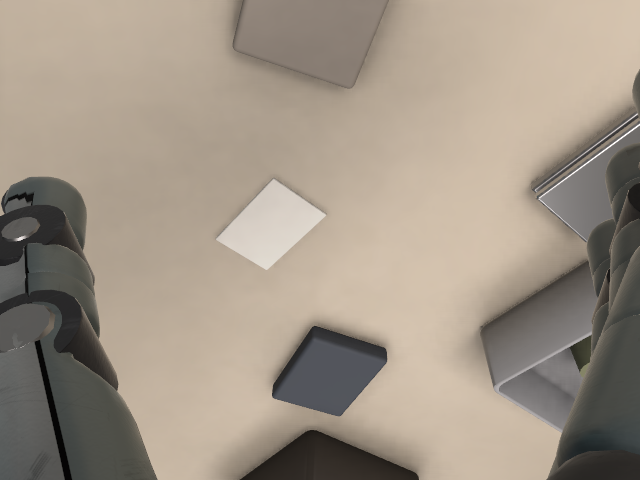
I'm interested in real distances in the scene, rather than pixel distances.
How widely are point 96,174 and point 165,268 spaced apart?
7.7 centimetres

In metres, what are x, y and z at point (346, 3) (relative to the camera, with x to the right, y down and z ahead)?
(0.011, -0.102, 0.242)

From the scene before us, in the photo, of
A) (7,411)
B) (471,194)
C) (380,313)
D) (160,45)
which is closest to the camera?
(7,411)

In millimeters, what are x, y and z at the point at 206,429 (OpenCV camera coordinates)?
(-99, 165, 488)

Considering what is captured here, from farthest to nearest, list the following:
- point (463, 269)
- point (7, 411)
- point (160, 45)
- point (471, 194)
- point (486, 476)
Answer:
point (486, 476), point (463, 269), point (471, 194), point (160, 45), point (7, 411)

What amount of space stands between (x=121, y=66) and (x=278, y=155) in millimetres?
90

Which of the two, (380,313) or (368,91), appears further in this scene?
(380,313)

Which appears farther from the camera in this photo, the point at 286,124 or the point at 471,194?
the point at 471,194

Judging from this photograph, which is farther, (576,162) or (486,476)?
(486,476)

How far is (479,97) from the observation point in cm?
28.4

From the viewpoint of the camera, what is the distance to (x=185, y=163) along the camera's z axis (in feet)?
1.026

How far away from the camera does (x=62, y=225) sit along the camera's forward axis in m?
0.105

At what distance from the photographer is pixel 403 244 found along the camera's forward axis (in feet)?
1.140

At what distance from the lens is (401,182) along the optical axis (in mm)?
318

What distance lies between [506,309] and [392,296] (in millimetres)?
79

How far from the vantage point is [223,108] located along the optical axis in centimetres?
29.1

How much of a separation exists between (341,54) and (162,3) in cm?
8.5

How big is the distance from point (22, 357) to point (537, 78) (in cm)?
26.6

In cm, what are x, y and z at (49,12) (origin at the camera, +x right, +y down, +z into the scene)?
(-12.6, -10.6, 26.1)

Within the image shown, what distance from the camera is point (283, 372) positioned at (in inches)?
16.69

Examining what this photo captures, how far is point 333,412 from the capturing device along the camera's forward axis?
442mm

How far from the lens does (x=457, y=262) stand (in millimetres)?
356

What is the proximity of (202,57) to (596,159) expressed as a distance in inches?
8.10
